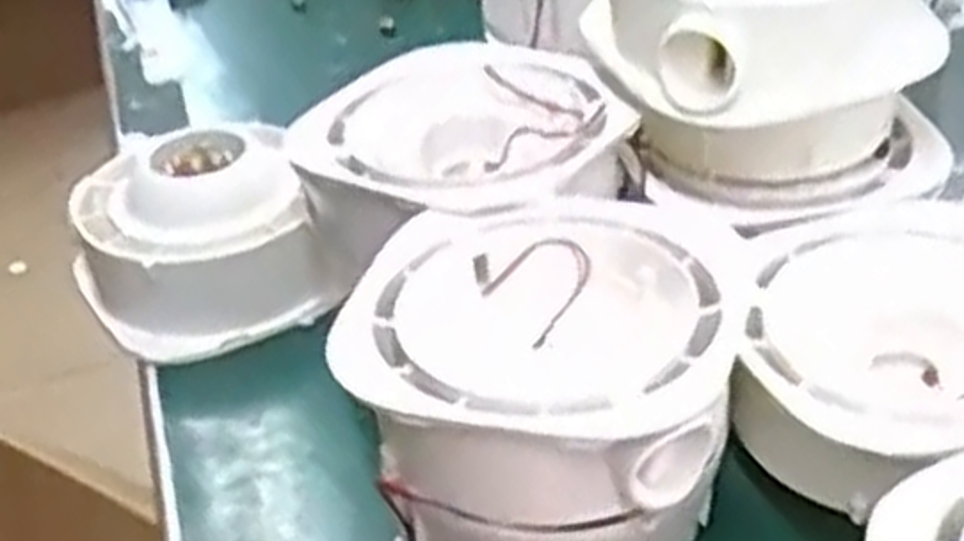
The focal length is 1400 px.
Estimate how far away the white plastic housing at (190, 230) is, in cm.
68.8
